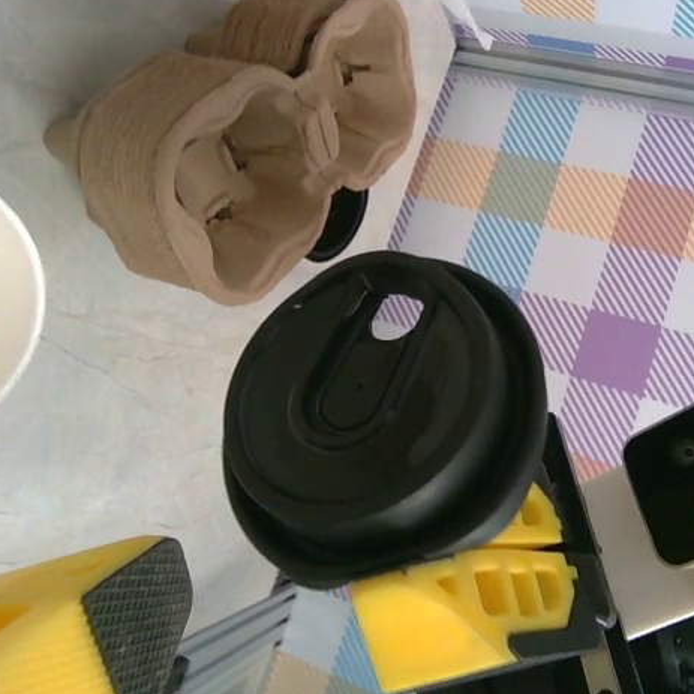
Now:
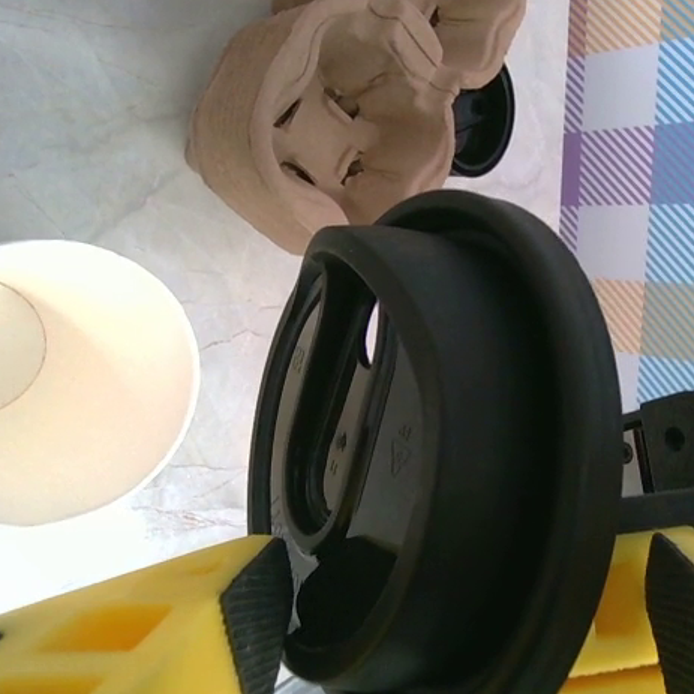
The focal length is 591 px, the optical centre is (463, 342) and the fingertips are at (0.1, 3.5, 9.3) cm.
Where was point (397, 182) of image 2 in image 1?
[263, 240]
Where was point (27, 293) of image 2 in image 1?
out of view
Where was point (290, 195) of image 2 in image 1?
[174, 215]
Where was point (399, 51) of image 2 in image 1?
[307, 135]
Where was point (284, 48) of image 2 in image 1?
[218, 90]
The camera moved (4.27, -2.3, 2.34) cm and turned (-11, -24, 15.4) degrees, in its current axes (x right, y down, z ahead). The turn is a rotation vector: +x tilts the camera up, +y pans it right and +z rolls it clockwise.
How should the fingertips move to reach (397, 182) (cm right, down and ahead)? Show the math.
Match in image 1: (263, 240)
Lens distortion: small
Corrected for the turn = (263, 240) rotated by (11, 24, -15.4) degrees = (478, 152)
Shift in x = 478 - 397 = 81 px
Pixels from centre = 478 - 463 = 15 px
Depth = (focal length × move right - pixels from centre × move ahead) / shift = (591 × 4.27 - 15 × 2.34) / 81 = (2523.57 - 35.1) / 81 = 2488.47 / 81 = 30.7 cm
Right of the camera = (x - centre x) × depth / focal length = (397 - 463) × 30.7 / 591 = -3.4 cm
Down from the camera = (y - centre y) × depth / focal length = (182 - 342) × 30.7 / 591 = -8.3 cm
Offset = (right, down, depth) - fingertips = (-3.4, -8.3, 30.7) - (0.1, 3.5, 9.3) = (-3.5, -11.8, 21.4) cm
Between the fingers? no
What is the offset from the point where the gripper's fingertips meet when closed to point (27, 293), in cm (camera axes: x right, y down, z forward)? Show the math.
Match in image 1: out of view, so can't triangulate
Depth by eye ≈ 24.8 cm
Right of the camera ≈ -18.6 cm
Down from the camera ≈ -2.1 cm
Offset = (right, down, depth) - fingertips = (-18.6, -2.1, 24.8) - (0.1, 3.5, 9.3) = (-18.7, -5.6, 15.5) cm
Between the fingers? no
